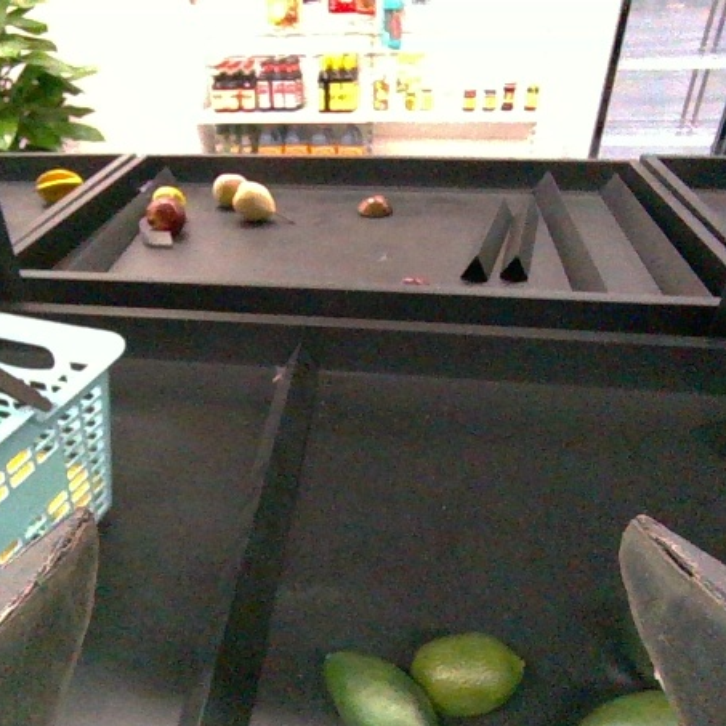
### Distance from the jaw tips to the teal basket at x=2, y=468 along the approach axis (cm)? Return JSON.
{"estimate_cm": 28.7}

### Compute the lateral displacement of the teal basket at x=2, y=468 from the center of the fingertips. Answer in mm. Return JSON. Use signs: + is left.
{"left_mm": 225}

